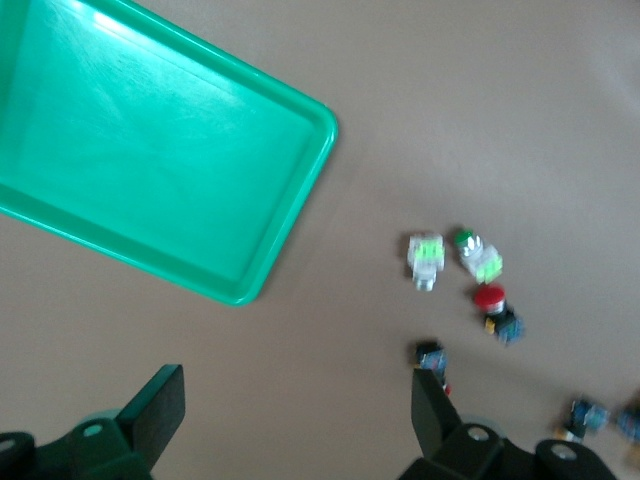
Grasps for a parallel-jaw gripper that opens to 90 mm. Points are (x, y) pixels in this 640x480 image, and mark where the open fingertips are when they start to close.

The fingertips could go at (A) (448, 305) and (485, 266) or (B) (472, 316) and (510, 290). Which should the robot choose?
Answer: B

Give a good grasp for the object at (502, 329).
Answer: [[483, 332], [505, 280]]

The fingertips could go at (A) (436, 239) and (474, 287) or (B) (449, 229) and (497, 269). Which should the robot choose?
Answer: B

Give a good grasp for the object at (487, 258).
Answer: [[453, 265], [492, 236]]

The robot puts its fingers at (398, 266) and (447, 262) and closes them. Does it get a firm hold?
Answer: Yes

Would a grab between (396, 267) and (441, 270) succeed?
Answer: Yes

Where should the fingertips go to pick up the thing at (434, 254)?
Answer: [[398, 262], [445, 258]]

